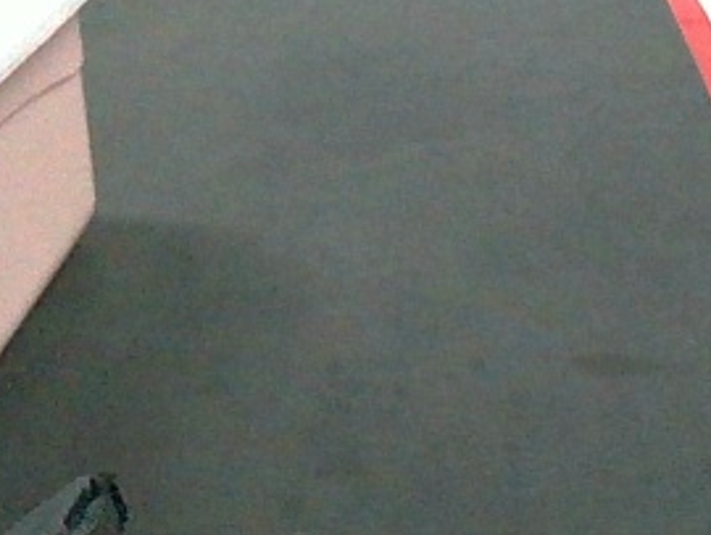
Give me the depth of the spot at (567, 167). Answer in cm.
Somewhere near 65.0 centimeters.

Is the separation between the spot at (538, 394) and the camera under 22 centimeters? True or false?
False.

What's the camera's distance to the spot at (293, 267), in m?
About 0.556 meters from the camera.

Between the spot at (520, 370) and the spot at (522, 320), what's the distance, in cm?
The distance is about 4.2 centimeters.

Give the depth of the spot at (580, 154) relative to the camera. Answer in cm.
Its depth is about 66.5 centimeters.

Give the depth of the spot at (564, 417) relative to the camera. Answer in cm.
It's about 44.2 centimeters away.

